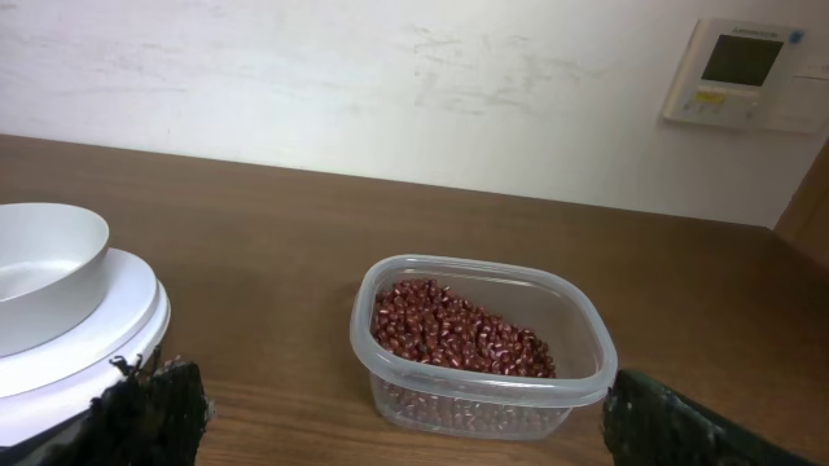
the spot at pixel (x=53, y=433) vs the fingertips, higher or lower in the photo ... Lower
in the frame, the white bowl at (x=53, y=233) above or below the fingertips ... Above
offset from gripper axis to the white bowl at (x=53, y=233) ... Left: 0.26 m / down: 0.06 m
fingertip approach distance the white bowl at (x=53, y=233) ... 0.20 m
